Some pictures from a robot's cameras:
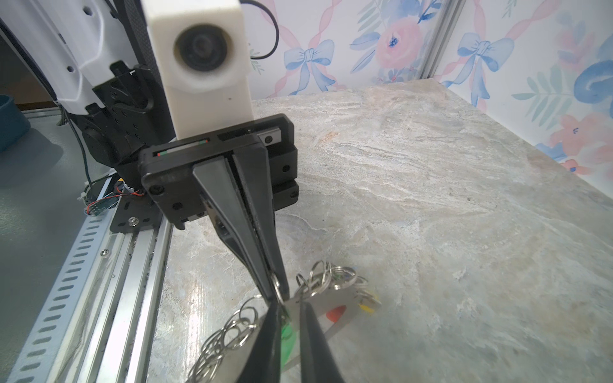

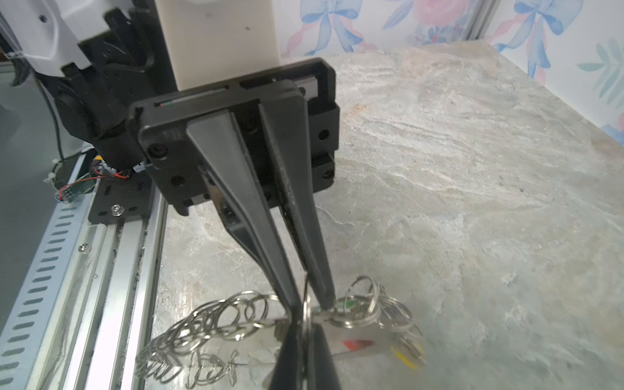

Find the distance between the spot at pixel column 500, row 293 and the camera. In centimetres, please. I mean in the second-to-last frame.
Approximately 26.2 cm.
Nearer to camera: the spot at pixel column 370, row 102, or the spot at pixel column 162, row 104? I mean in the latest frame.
Closer: the spot at pixel column 162, row 104
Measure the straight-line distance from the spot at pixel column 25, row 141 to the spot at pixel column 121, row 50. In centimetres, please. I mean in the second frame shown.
Roughly 37.5 cm in a straight line.
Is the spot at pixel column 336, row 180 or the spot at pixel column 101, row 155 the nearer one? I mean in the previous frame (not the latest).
The spot at pixel column 101, row 155 is closest.
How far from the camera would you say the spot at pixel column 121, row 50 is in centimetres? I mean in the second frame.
The depth is 18.9 cm.
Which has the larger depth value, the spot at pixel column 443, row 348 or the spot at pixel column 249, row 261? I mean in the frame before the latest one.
the spot at pixel column 443, row 348
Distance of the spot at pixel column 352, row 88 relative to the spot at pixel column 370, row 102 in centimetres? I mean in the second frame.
About 5.1 cm.
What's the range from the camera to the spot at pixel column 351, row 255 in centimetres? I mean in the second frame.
About 31.4 cm from the camera.
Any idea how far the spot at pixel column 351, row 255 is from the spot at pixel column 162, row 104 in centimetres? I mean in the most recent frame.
About 24.7 cm.
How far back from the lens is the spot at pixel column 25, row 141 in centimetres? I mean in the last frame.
40.1 cm from the camera.
